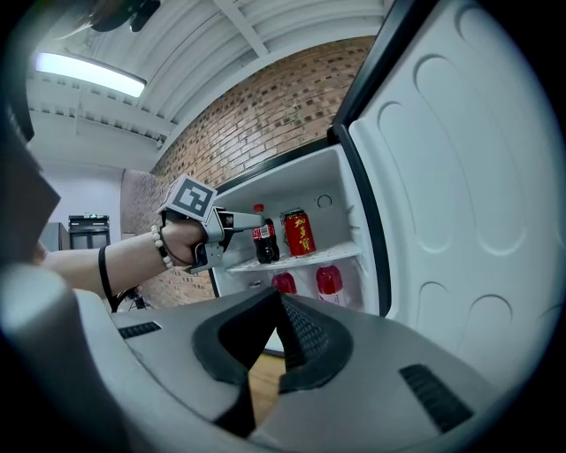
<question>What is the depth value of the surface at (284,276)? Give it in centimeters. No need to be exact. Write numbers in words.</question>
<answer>Thirty-four centimetres</answer>
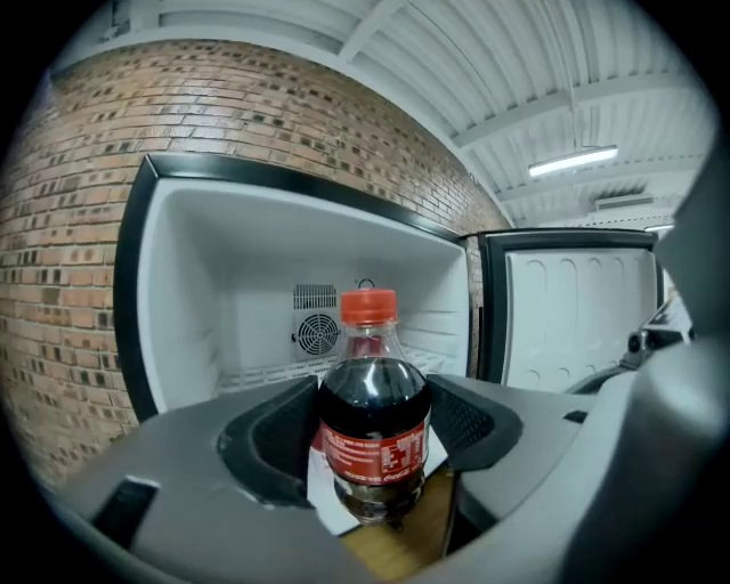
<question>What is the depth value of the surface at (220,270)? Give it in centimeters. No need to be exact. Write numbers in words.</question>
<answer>Twenty-two centimetres</answer>
